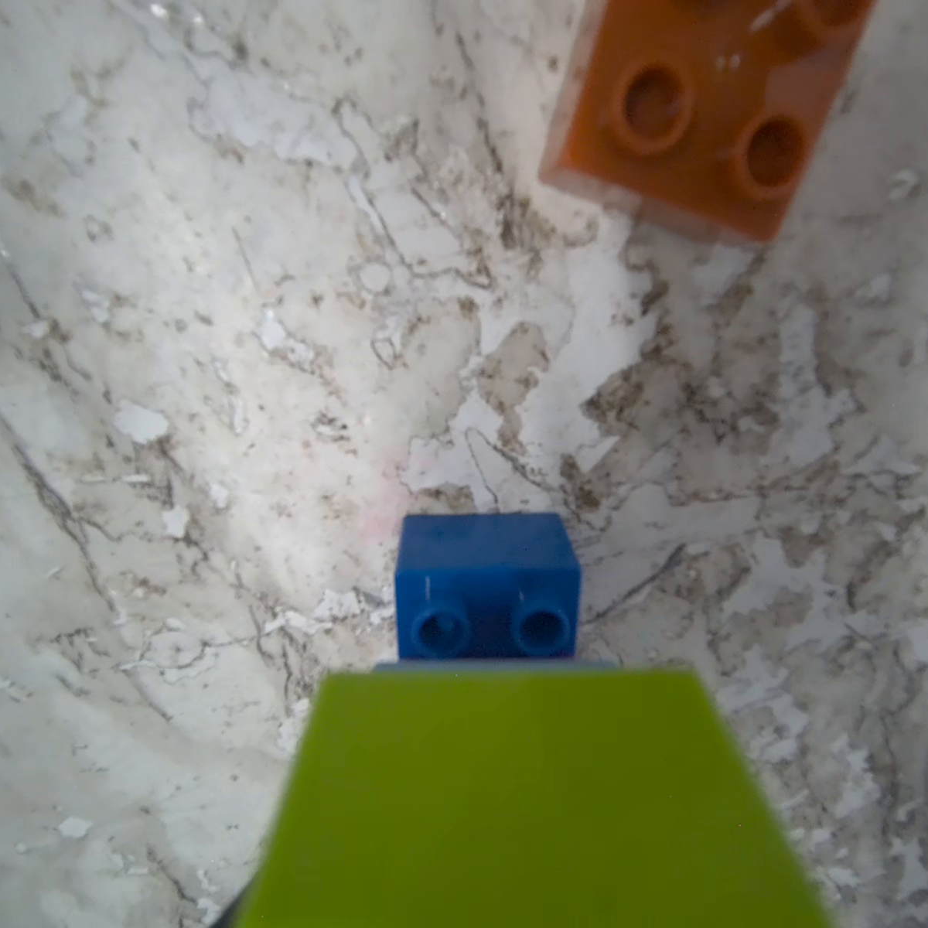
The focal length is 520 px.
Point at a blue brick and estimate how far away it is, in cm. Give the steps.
Position in the image: (486, 571)
Edge pixels: (395, 587), (580, 585)
Apparent size = sqrt((580 - 395)**2 + (587 - 585)**2) = 185 px
Physical size ~ 3.2 cm
Depth = focal length * physical size / apparent size = 520 * 3.2 / 185 = 9.0 cm
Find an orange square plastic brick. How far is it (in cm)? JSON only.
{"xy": [703, 85], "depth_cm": 6.4}
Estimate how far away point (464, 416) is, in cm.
9.7
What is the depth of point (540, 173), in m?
0.082
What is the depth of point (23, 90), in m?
0.076
